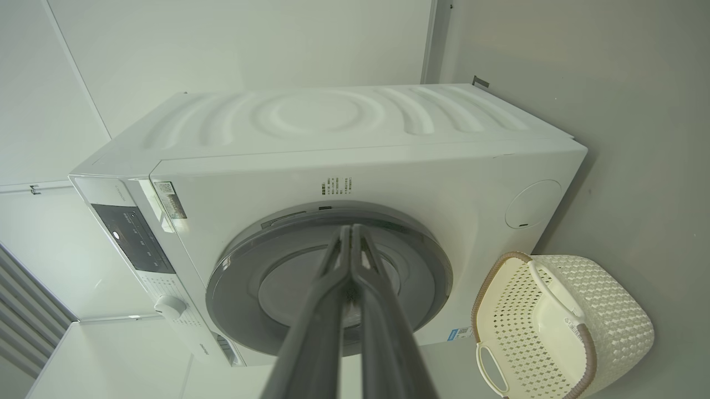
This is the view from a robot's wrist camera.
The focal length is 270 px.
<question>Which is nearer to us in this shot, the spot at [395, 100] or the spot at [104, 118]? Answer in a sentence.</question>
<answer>That's the spot at [395, 100].</answer>
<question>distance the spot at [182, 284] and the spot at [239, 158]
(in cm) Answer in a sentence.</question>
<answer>My estimate is 27.0 centimetres.</answer>
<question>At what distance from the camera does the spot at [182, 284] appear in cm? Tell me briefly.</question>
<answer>Somewhere near 48.7 centimetres.</answer>
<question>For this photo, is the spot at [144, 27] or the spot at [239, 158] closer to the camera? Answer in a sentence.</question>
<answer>The nearer one is the spot at [239, 158].</answer>
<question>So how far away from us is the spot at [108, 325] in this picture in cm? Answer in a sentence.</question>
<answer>I'd say 132.6 centimetres.</answer>
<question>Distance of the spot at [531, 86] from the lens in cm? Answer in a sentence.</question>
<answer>That's 59.1 centimetres.</answer>
